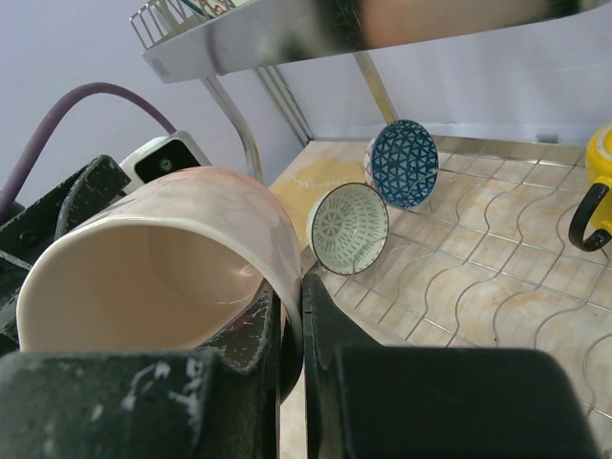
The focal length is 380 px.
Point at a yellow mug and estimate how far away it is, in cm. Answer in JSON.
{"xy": [594, 209], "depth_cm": 30.3}
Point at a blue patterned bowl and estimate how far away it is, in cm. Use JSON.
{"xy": [404, 152], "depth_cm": 51.1}
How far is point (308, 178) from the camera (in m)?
0.766
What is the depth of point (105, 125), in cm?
66.9
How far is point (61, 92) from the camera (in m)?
0.619
